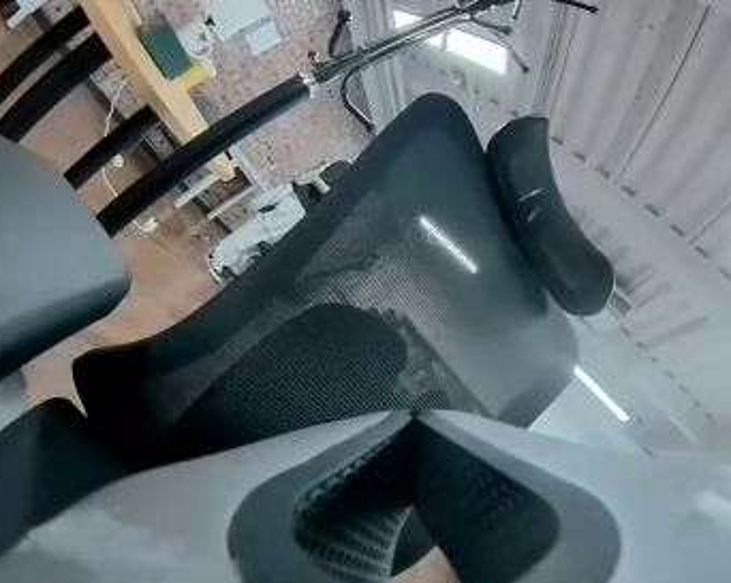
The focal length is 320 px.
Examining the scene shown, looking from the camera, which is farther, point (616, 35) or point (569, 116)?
point (569, 116)

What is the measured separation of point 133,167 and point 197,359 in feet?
8.789

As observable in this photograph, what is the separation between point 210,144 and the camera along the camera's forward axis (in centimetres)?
47.2

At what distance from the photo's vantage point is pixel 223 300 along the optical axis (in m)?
0.250

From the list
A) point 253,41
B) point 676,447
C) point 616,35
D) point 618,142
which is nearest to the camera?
point 616,35

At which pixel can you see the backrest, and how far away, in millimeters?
(415, 250), 339 millimeters

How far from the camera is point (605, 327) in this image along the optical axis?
2.682 meters

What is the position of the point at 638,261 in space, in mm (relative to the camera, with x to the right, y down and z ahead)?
(2260, -188, 2144)

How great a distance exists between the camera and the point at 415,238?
1.103 feet

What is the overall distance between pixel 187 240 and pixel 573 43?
3.156 m

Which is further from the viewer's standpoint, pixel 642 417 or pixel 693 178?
pixel 642 417

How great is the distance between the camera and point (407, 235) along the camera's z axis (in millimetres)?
328

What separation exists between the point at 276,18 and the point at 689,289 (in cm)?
406.0

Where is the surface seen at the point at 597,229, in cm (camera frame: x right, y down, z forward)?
(200.3, -49.5, 234.2)

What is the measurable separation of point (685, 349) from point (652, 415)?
1.189m

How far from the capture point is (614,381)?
311.2cm

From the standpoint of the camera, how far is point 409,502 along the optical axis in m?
0.108

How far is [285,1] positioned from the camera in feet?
6.951
